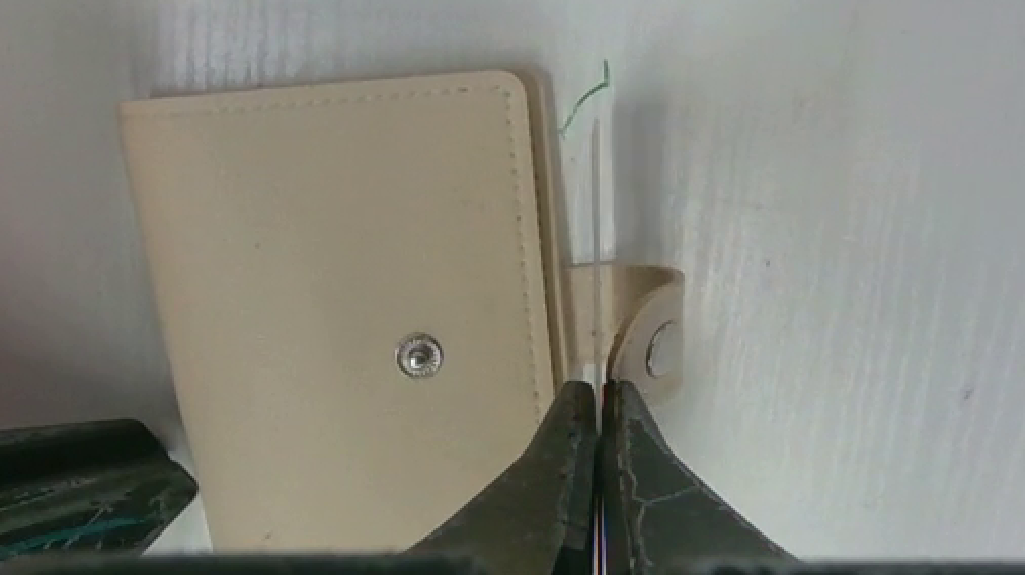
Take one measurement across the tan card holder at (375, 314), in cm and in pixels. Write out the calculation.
Actual size ≈ 10.2 cm
Opposite edges: (166, 336), (679, 279)
Apparent size = √((679 - 166)² + (336 - 279)²) = 516 px
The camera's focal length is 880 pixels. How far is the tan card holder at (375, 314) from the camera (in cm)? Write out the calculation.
Distance = focal length · actual size / apparent size = 880 · 10.2 / 516 = 17.4 cm
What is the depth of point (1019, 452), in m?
0.197
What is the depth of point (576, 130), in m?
0.172
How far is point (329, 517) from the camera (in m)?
0.179
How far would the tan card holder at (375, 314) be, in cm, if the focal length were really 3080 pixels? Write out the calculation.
Distance = focal length · actual size / apparent size = 3080 · 10.2 / 516 = 60.9 cm
